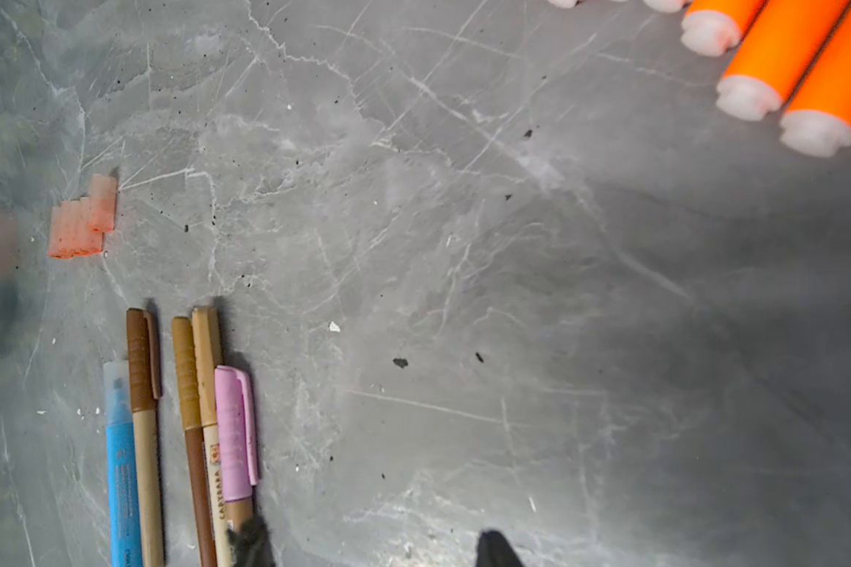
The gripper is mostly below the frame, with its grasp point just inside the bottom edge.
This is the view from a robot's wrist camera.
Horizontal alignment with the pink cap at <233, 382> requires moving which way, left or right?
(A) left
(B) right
(A)
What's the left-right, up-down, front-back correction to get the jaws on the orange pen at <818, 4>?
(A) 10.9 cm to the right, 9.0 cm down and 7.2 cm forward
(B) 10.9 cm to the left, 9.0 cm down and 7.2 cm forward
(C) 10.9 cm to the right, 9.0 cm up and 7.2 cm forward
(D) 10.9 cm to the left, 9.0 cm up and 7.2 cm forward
(C)
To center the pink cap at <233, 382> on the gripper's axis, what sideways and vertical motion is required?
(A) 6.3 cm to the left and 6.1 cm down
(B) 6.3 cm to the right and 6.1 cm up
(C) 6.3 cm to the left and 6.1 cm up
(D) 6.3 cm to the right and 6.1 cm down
(A)
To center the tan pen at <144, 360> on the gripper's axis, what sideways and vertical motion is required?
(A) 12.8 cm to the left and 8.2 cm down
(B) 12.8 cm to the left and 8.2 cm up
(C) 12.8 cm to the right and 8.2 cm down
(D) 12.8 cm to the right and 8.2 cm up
(A)
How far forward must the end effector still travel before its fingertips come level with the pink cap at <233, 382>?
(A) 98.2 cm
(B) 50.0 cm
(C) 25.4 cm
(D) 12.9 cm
(D)
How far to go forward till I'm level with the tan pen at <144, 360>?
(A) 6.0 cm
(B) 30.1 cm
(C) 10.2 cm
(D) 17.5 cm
(D)
